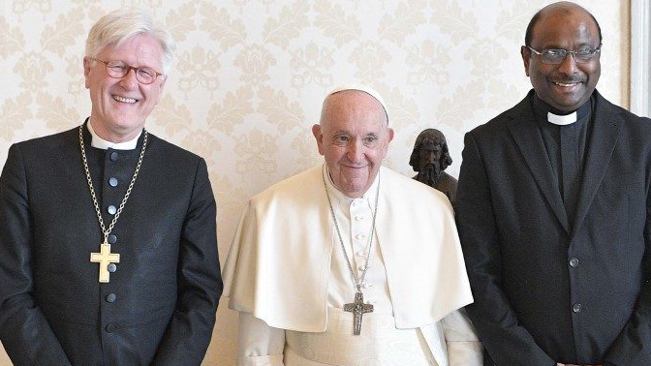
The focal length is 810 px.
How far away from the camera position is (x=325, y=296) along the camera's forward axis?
109 inches

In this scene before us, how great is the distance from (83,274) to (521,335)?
54.7 inches

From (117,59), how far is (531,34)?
4.39ft

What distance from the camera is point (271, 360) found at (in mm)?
2854

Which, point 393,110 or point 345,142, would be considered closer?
point 345,142

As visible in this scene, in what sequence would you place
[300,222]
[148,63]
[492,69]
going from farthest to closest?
[492,69] > [300,222] > [148,63]

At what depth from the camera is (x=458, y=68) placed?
11.5 ft

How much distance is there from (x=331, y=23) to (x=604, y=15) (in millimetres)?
1168

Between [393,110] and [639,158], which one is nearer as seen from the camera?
[639,158]

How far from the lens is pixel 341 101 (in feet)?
8.95

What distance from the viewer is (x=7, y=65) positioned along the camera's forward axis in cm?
358

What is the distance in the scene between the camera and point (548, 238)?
264cm

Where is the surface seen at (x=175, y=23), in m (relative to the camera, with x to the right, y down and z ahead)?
(-0.65, -0.70, 3.55)

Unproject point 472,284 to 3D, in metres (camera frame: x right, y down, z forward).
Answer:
(0.51, 0.35, 2.78)

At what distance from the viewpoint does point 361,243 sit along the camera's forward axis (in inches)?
112

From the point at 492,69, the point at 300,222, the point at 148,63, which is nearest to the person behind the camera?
the point at 148,63

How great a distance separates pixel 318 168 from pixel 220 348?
106 centimetres

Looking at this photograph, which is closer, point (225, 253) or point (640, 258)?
point (640, 258)

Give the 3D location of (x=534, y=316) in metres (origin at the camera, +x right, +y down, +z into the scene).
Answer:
(0.69, 0.44, 2.67)

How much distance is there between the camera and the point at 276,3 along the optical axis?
353cm

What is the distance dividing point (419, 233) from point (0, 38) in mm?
2065

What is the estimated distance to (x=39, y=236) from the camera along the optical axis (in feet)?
7.99

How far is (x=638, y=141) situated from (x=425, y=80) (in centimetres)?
109
